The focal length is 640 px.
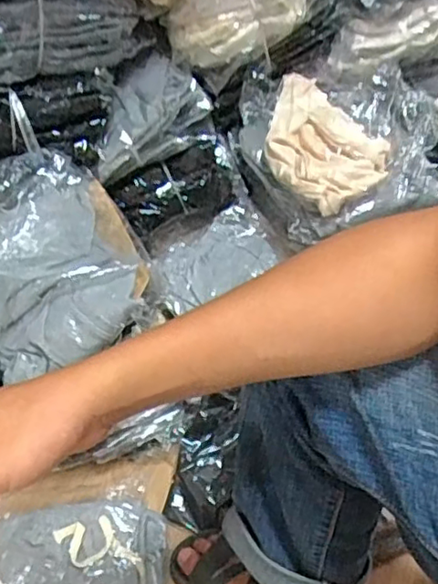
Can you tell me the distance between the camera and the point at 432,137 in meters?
0.789

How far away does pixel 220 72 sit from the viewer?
89.6 centimetres

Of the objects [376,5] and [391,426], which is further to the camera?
[376,5]

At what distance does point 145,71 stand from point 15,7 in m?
0.175

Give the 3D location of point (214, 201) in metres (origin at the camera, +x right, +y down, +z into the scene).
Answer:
(-0.006, -0.134, 0.976)

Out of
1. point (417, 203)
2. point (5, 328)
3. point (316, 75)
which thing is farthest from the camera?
point (316, 75)

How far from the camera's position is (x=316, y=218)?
823 mm

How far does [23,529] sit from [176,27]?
67.4cm

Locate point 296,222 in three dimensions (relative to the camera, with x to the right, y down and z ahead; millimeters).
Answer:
(100, -89, 839)

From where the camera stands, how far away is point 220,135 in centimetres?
94.7

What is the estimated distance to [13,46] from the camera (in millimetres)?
783

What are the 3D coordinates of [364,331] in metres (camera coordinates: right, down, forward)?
(0.089, 0.025, 0.389)

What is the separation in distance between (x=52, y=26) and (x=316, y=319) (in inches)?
22.84

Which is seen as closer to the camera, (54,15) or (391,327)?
(391,327)

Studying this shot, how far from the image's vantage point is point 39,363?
2.330 ft

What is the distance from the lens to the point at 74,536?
30.50 inches

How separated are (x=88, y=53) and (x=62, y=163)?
137 mm

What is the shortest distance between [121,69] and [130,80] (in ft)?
0.056

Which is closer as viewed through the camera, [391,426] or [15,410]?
[15,410]

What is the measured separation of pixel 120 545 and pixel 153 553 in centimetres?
5.1

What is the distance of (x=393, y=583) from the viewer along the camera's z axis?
2.529 ft

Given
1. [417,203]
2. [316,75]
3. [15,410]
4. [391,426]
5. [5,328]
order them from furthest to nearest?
1. [316,75]
2. [417,203]
3. [5,328]
4. [391,426]
5. [15,410]

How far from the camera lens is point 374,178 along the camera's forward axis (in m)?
0.798
